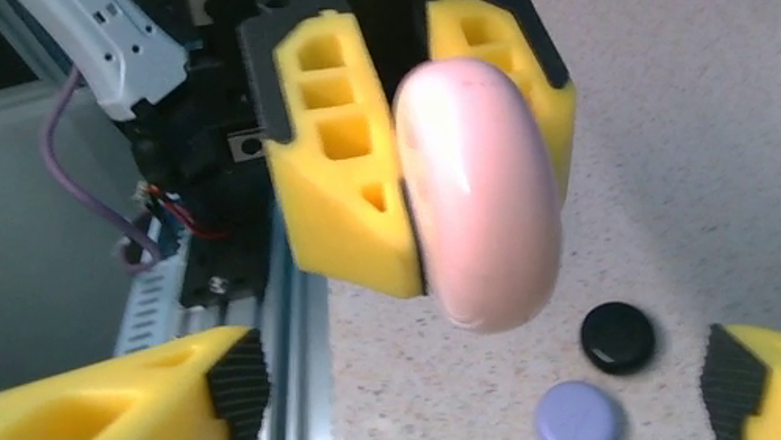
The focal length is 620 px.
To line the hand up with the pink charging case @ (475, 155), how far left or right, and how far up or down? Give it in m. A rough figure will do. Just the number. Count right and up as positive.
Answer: +0.00, +0.03
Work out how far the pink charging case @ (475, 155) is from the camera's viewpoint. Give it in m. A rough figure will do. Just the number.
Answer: 0.09
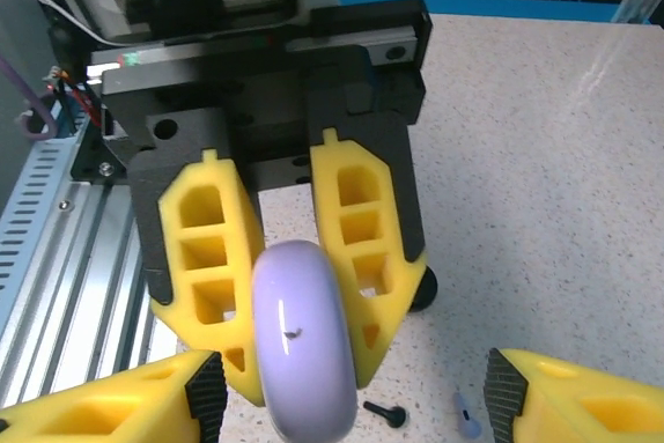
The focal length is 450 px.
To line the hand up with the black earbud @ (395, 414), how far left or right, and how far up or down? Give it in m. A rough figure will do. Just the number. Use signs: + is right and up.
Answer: +0.03, -0.21
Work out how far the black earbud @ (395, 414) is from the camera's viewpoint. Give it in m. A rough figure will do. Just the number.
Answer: 0.33
